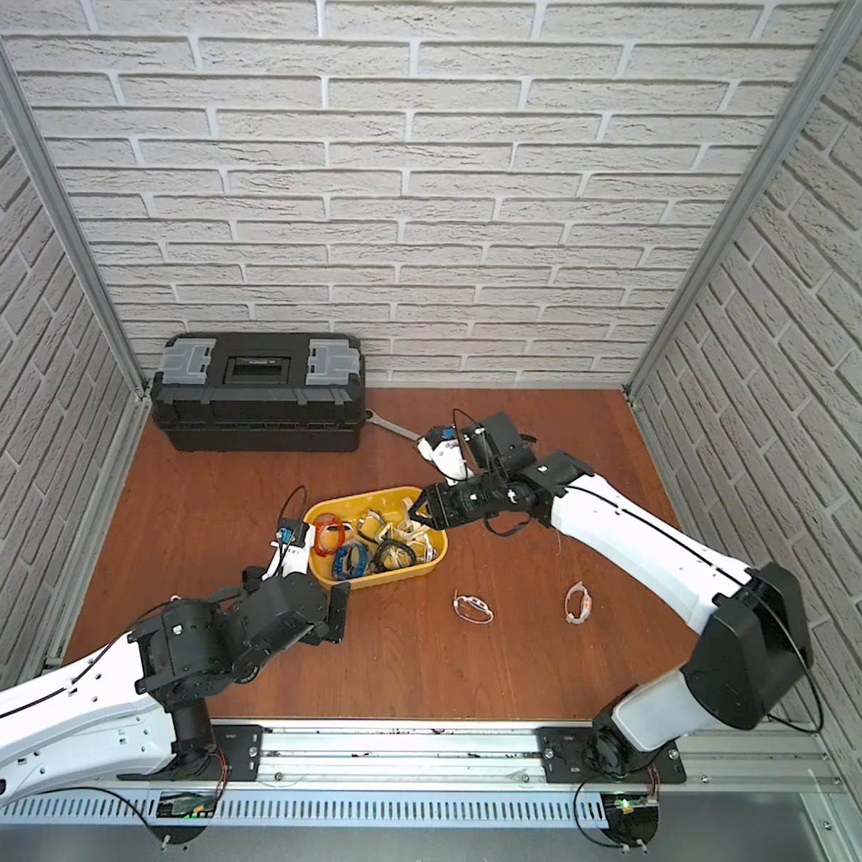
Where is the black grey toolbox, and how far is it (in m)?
(269, 391), 0.978 m
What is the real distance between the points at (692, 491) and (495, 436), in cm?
66.9
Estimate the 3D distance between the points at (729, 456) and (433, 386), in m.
0.603
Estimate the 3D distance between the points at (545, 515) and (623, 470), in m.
0.607
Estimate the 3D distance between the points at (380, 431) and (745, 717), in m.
0.801
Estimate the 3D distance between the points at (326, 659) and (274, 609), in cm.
41.0
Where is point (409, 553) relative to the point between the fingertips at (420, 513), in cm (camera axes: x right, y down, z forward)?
-1.0, 8.0, 7.3
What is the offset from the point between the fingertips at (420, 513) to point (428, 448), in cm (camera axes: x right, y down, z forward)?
0.6, -10.4, -5.1
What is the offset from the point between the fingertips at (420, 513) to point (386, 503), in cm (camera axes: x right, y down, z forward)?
-4.7, 0.4, 16.0
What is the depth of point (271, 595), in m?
0.499
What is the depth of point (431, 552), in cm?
91.2
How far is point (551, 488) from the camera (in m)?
0.576
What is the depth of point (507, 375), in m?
1.250
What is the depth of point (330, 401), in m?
0.976
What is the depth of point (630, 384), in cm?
125.7
